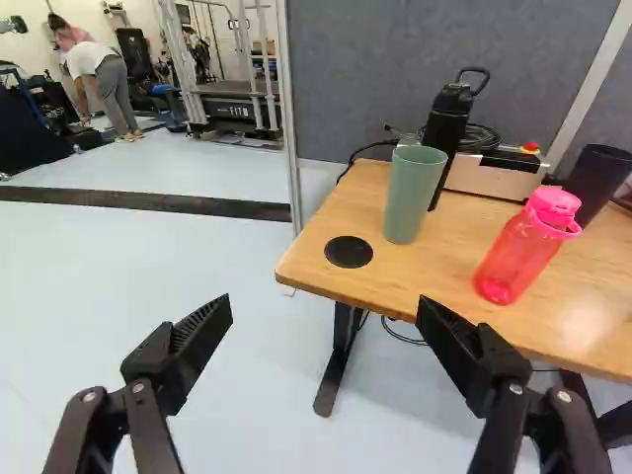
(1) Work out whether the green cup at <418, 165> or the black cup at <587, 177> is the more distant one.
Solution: The black cup
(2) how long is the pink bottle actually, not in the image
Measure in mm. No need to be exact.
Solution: ~175 mm
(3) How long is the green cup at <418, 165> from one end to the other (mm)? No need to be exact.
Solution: ~178 mm
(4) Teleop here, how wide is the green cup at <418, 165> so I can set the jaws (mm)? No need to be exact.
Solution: ~74 mm
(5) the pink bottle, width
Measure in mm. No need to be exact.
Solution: ~69 mm
